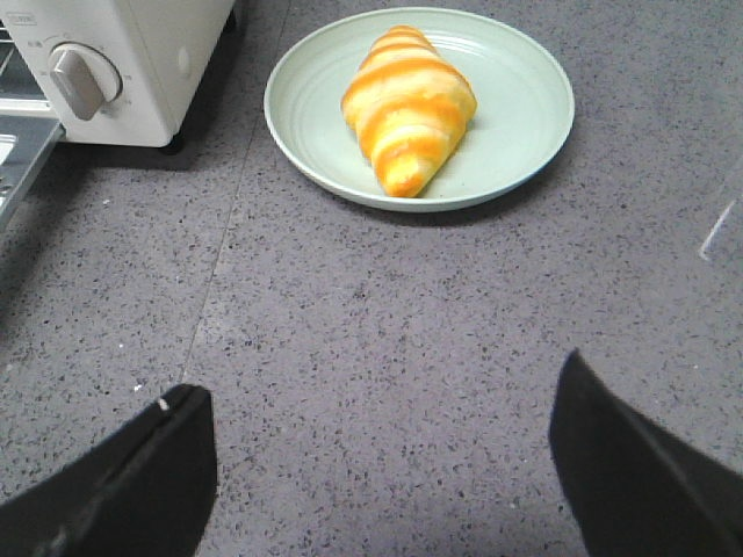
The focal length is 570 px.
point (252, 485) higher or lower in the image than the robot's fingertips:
lower
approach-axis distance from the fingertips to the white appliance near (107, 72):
21.7 cm
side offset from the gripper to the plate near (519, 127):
right by 9.5 cm
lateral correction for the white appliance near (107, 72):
left
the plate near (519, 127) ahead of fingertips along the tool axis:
28.9 cm
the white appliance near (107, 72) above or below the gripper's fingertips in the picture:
above
